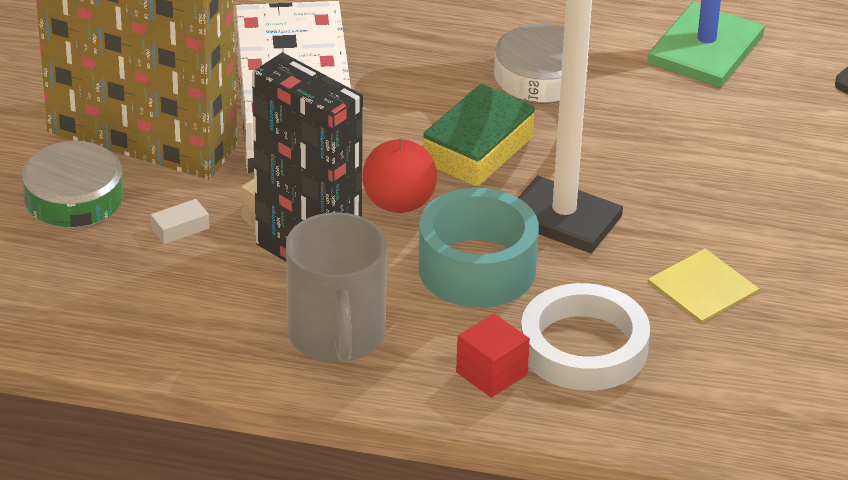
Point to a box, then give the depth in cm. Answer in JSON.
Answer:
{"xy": [303, 148], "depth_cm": 217.6}

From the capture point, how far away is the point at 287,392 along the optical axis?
84.57 inches

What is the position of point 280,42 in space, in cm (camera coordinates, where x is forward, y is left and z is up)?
(241.7, 12.9, 17.7)

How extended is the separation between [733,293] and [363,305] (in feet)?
1.06

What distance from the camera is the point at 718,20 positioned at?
8.179 feet

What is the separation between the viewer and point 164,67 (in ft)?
7.53

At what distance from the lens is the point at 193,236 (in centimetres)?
229.5

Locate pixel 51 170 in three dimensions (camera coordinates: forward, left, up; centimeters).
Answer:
(230.3, 31.8, 5.9)

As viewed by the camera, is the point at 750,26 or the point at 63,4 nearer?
the point at 63,4

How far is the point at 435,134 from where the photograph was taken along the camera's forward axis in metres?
2.35

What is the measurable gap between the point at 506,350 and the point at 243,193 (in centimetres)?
30.0

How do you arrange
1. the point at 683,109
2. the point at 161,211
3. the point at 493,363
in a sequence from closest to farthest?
the point at 493,363 → the point at 161,211 → the point at 683,109

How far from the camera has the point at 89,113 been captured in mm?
2364

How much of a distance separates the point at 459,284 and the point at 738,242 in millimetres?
256

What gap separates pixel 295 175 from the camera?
7.221ft

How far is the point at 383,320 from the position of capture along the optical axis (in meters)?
2.19

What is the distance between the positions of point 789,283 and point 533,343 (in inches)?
9.66

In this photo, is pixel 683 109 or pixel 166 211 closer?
pixel 166 211
